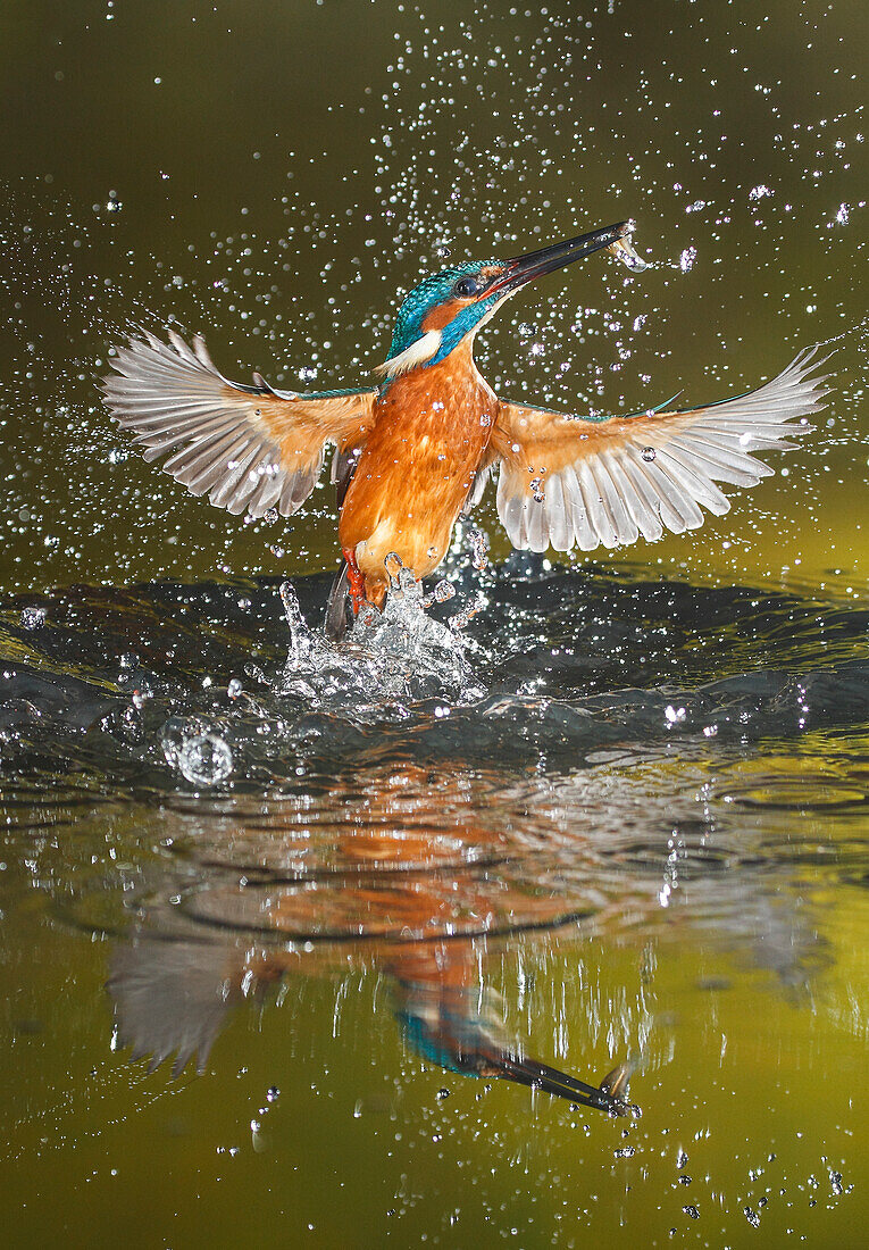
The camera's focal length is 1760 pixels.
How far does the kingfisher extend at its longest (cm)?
22.0 centimeters
